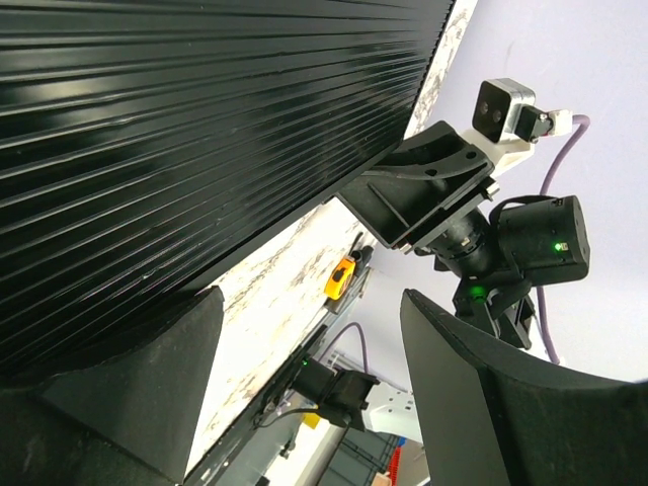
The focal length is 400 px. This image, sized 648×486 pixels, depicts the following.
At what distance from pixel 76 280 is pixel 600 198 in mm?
741

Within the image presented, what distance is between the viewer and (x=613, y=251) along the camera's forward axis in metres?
0.655

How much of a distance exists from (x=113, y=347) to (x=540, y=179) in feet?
2.342

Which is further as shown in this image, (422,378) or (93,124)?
(422,378)

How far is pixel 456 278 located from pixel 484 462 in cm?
78.1

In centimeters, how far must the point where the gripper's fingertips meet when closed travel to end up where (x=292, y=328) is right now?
41.5

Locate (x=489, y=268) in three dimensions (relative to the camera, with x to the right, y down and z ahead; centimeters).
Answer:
(15.1, 1.9, 36.7)

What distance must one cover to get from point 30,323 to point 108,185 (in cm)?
3.2

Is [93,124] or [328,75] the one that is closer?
[93,124]

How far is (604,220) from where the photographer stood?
0.641 metres

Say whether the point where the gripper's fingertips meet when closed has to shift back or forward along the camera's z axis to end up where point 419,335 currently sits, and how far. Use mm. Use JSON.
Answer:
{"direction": "back", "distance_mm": 31}

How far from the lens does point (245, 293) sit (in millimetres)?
346

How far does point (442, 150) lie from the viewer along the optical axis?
1.046ft

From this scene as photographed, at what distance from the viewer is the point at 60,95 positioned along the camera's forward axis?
0.064 m

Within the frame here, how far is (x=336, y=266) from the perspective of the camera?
0.608 m

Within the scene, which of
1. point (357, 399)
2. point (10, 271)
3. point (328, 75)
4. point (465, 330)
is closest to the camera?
point (10, 271)

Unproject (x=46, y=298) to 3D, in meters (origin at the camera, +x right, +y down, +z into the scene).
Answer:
(-0.058, 0.010, 0.081)

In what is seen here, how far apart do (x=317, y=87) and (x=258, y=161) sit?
0.037 metres

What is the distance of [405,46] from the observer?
20.4 cm

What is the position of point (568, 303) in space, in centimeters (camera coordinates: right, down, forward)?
(44.7, 10.2, 72.7)

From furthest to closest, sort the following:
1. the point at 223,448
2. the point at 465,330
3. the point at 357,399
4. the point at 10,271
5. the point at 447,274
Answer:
the point at 447,274, the point at 357,399, the point at 223,448, the point at 465,330, the point at 10,271

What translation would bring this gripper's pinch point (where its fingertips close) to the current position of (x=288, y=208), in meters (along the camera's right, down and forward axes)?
(-0.010, -0.036, 0.023)

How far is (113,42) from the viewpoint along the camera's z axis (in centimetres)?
6.8

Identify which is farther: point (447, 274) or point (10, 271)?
point (447, 274)

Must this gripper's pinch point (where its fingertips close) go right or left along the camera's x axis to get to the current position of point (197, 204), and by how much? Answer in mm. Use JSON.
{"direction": "left", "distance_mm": 30}

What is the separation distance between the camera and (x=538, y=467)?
59 millimetres

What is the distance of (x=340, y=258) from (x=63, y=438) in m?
0.549
